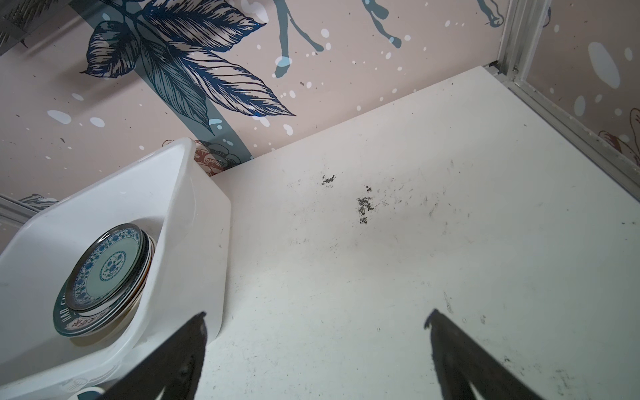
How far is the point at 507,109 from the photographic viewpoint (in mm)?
358

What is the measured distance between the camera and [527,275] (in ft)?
0.796

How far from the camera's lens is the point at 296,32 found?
386 millimetres

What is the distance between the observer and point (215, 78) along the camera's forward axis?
1.405 ft

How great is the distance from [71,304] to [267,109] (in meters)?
0.487

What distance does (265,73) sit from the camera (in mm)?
431

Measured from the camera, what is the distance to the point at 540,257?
24.7 cm

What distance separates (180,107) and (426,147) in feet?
1.583

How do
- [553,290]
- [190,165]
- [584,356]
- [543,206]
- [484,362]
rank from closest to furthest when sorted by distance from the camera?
[484,362] < [584,356] < [553,290] < [543,206] < [190,165]

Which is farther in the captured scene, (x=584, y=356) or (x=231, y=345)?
(x=231, y=345)

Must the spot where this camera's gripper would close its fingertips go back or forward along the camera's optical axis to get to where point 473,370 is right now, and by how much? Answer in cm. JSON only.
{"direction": "back", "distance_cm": 2.6}

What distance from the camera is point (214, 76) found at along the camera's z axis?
1.400 ft

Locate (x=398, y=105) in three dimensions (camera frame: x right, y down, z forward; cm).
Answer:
(16.1, -17.3, 45.6)

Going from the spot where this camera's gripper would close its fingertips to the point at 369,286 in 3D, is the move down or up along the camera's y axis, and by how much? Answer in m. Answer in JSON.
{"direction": "down", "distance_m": 0.060}

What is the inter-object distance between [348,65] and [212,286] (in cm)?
43.1

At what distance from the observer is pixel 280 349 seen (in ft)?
0.964

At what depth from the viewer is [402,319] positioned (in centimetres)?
26.3

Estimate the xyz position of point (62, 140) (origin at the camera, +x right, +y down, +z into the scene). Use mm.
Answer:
(-557, -114, 486)

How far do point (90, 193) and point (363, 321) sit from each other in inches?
20.99

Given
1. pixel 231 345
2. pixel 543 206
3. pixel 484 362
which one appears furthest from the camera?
pixel 231 345

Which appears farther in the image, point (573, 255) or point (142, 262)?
point (142, 262)

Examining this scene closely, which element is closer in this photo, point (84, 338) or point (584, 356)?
point (584, 356)

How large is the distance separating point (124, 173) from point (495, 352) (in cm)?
58.6

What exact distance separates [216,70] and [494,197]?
49.5 cm

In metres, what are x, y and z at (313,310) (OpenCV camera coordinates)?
(-0.007, 0.145, 0.305)

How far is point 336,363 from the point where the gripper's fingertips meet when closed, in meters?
0.216

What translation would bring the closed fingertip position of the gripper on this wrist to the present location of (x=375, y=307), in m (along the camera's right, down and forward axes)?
(0.071, 0.078, 0.186)
